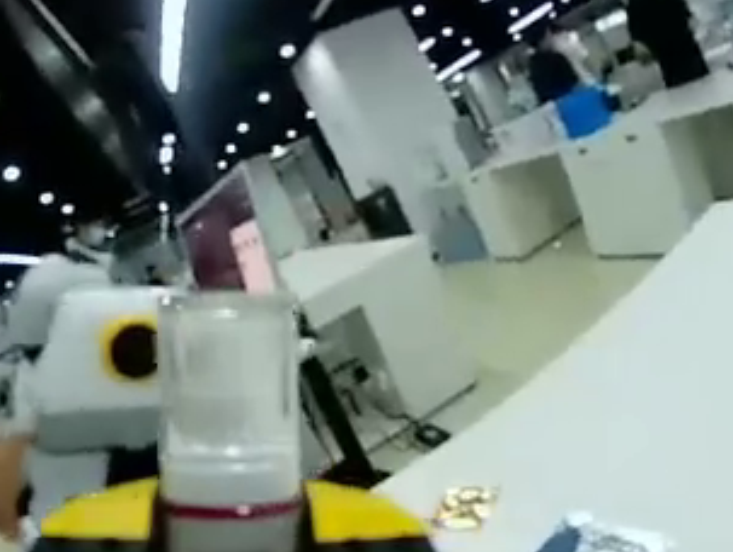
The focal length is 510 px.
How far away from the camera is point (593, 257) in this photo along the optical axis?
3141mm

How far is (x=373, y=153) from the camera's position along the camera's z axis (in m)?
4.849

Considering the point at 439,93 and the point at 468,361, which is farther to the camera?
the point at 439,93

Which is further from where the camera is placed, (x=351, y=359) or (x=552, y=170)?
(x=552, y=170)

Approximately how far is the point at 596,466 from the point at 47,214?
18.970 feet

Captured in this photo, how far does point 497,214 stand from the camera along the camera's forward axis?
12.538 ft

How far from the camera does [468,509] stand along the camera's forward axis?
0.492 metres

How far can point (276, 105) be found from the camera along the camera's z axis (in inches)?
232.15

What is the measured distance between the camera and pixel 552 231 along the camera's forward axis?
152.63 inches

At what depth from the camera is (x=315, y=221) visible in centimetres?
574.3

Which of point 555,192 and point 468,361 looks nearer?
point 468,361

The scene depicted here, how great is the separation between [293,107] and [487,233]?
303.6cm

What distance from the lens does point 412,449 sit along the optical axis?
2.022m

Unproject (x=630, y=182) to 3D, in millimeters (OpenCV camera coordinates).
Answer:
(1534, -496, 2588)

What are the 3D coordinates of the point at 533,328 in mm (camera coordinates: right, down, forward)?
(918, 277, 2653)

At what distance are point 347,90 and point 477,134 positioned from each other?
1.449 meters

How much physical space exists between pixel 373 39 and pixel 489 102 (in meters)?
1.540

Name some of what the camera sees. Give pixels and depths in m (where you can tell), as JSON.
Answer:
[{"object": "white counter", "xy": [719, 412]}, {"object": "spray bottle", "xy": [231, 533], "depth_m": 0.092}]
